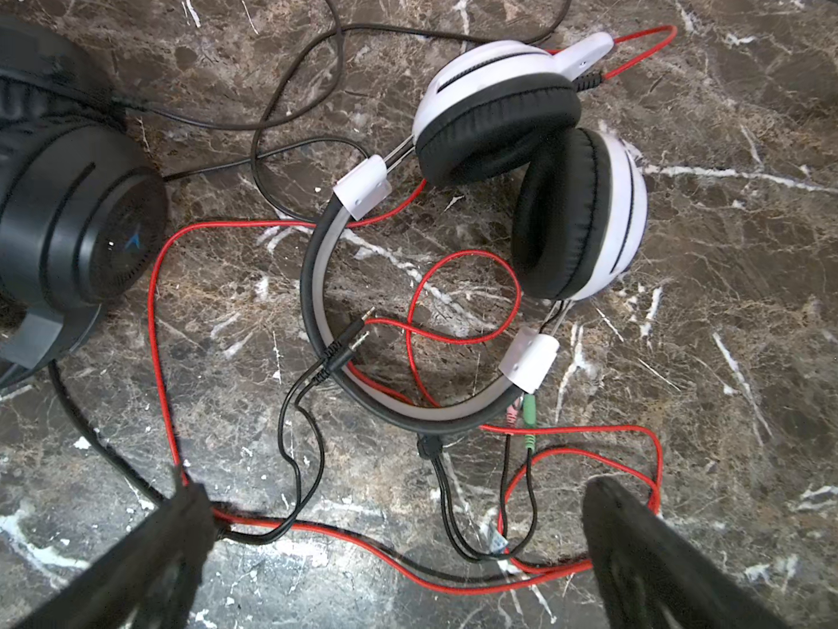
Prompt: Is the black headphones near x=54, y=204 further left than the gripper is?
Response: Yes.

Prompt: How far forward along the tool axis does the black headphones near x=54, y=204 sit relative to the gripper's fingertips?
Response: 11.1 centimeters ahead.

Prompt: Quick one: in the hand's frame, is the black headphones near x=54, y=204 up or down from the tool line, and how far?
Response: Move 3.7 centimeters up.

